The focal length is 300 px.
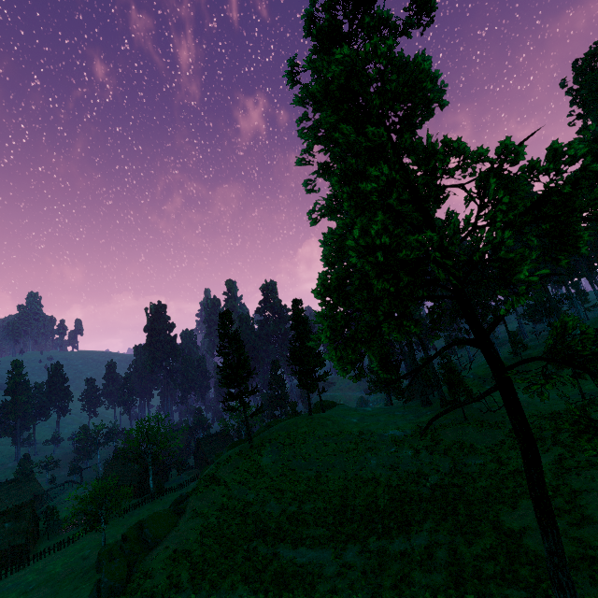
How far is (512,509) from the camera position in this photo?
16.9 metres

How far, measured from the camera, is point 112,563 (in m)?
21.7

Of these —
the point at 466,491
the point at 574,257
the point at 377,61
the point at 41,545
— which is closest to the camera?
the point at 377,61

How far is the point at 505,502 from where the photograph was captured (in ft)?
58.2

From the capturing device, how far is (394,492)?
24.2m

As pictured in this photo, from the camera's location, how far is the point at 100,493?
4022cm

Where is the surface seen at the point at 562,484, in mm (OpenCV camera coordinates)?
(15408, 10826, 17453)

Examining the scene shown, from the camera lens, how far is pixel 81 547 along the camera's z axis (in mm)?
46781

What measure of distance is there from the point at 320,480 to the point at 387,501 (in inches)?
292

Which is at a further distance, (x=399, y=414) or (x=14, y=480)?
(x=14, y=480)

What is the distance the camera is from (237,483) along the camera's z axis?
2978 cm

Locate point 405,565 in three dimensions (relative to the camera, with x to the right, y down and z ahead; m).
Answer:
(5.44, 13.69, 15.34)

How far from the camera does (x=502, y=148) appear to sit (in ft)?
18.5

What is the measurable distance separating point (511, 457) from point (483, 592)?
13.6 m

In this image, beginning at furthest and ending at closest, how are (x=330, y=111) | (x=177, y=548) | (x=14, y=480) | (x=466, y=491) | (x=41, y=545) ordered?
1. (x=14, y=480)
2. (x=41, y=545)
3. (x=177, y=548)
4. (x=466, y=491)
5. (x=330, y=111)

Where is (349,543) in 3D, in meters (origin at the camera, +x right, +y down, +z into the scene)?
(3.29, 15.81, 19.34)

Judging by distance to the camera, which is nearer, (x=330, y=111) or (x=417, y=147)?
(x=417, y=147)

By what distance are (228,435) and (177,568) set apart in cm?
6211

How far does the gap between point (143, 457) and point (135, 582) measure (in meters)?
49.9

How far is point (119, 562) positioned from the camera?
854 inches

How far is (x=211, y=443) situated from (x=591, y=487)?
74899 millimetres

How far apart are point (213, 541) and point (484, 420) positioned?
91.3 feet
